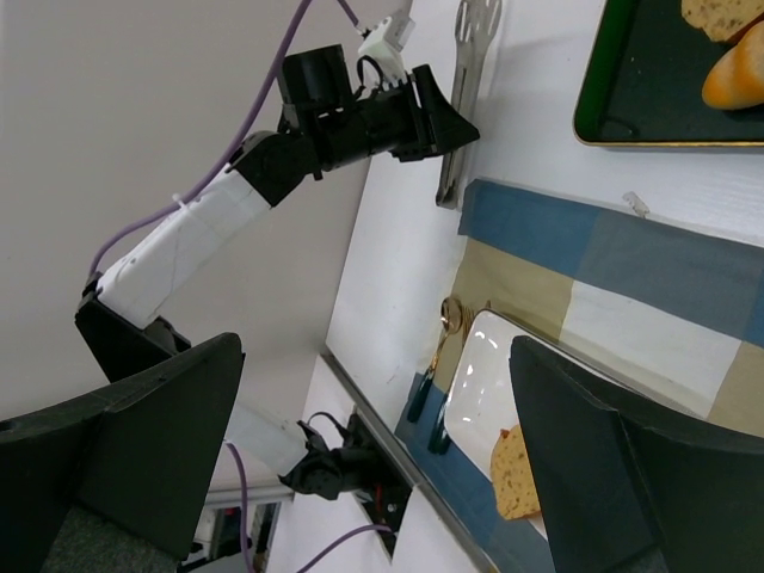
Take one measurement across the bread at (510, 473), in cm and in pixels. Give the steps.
True size ≈ 7.5 cm
Edges: (500, 432), (521, 517)
Size in the image = √((521 - 500)² + (517 - 432)²) = 88 px
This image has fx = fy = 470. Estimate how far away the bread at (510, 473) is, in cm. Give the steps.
Depth = focal length × true size / size in the image = 470 × 7.5 / 88 = 40.1 cm
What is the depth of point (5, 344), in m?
0.700
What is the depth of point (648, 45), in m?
0.400
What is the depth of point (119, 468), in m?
0.086
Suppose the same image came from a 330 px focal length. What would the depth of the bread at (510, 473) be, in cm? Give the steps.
Depth = focal length × true size / size in the image = 330 × 7.5 / 88 = 28.1 cm
